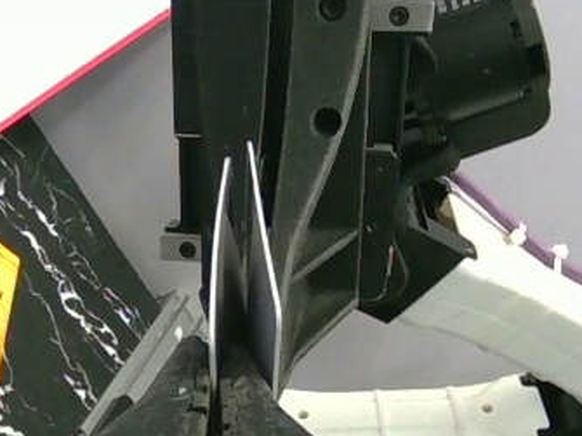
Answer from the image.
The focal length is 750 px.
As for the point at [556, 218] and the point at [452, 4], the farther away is the point at [556, 218].
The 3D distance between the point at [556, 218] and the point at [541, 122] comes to 41 cm.
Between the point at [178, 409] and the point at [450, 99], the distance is 24 cm.
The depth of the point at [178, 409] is 10 cm.
